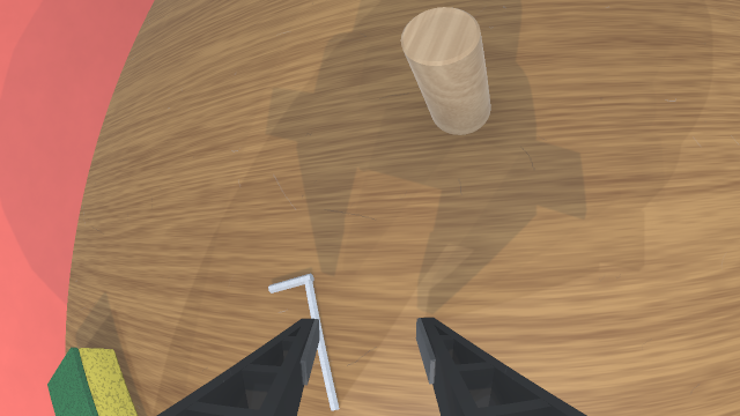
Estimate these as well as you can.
Q1. Is the cylinder left or right of the gripper, and by how much?
A1. 2.5 centimetres to the right

Q2. Is point (86, 265) left or right of the gripper, and by how much?
A2. 22.9 centimetres to the left

Q3. Is the hex key left or right of the gripper, and by how much?
A3. 2.2 centimetres to the left

Q4. Is point (256, 38) left or right of the gripper, and by how much?
A4. 7.5 centimetres to the left

Q5. Is point (109, 240) left or right of the gripper, and by how much?
A5. 19.3 centimetres to the left

Q6. By how much should the gripper move forward to bring its tips level with the hex key?
A6. roughly 2.3 centimetres

